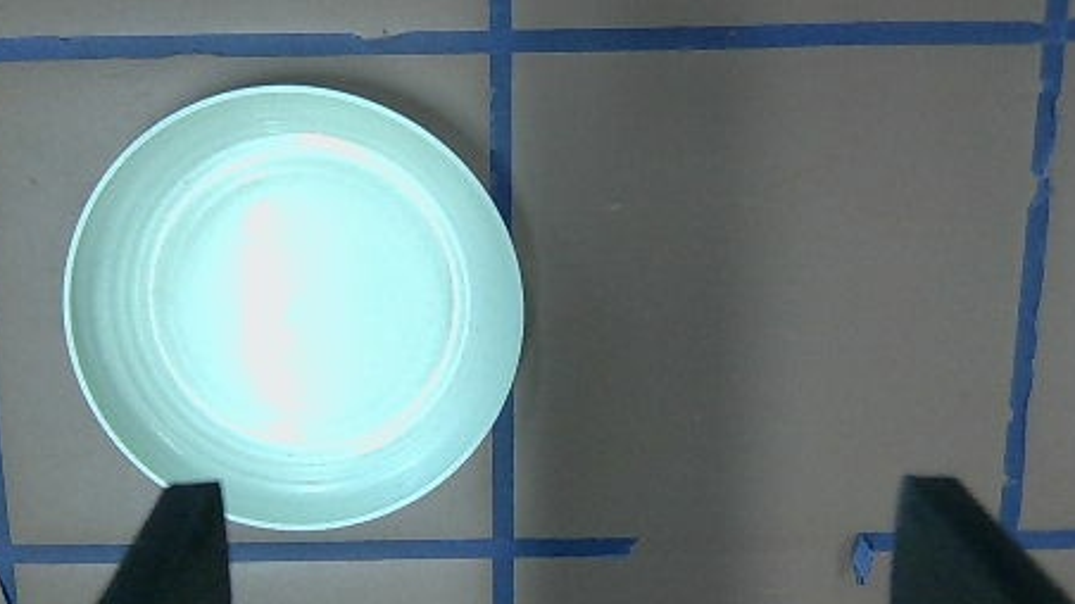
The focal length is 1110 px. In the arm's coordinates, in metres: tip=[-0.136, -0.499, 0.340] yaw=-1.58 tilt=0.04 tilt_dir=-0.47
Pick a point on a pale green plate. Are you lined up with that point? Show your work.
Pale green plate: at (293, 281)
Where the gripper would land: (508, 198)
Error right in the picture: about -0.095 m
Error up in the picture: about -0.034 m
Picture right, in the arm's axes = (cos(yaw), sin(yaw)) = (cos(-1.58), sin(-1.58)) = (-0.009, -1.000)
Picture up, in the arm's axes = (-sin(yaw), cos(yaw)) = (1.000, -0.009)
Move = error right * picture right + error up * picture up = -0.095 * (-0.009, -1.000) + (-0.034) * (1.000, -0.009) = (-0.033, 0.095) m
Goal = tip + move = (-0.136, -0.499) + (-0.033, 0.095) = (-0.169, -0.404) m
Length of the move = sqrt((-0.033)^2 + 0.095^2) = 0.101 m
Lined up (within 0.02 m)? 0.101 >= 0.02, so no
